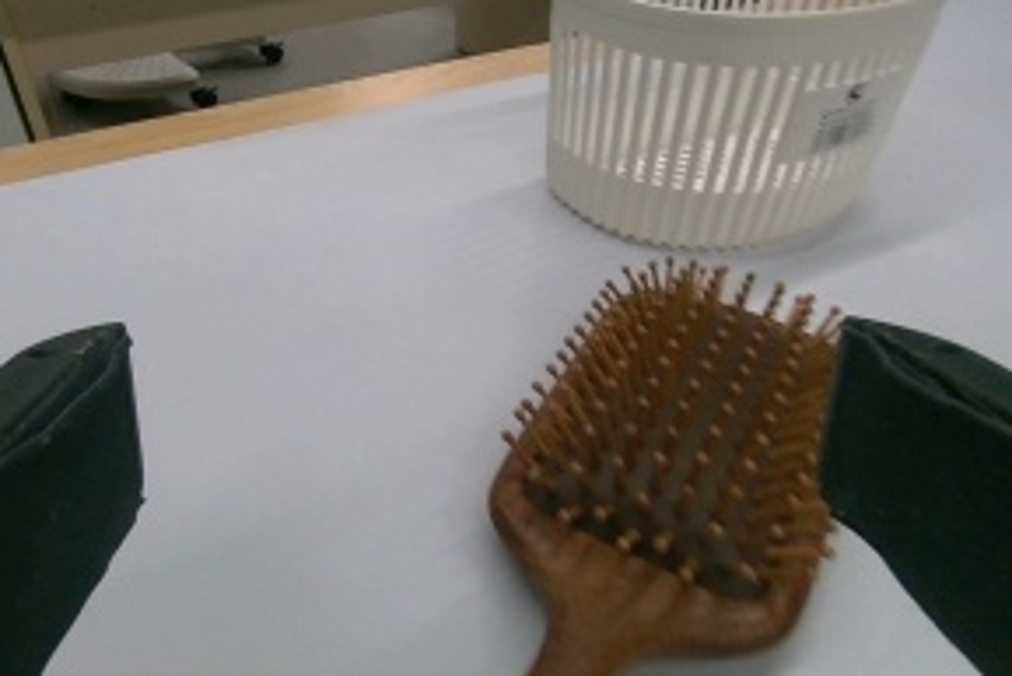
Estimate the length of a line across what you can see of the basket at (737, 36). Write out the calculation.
True span: about 14.4 cm
Edges: (555, 12), (888, 132)
Apparent span = sqrt((888 - 555)^2 + (132 - 12)^2) = 354 px
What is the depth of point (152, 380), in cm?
27.0
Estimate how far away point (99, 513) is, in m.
0.083
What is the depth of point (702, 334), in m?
0.234
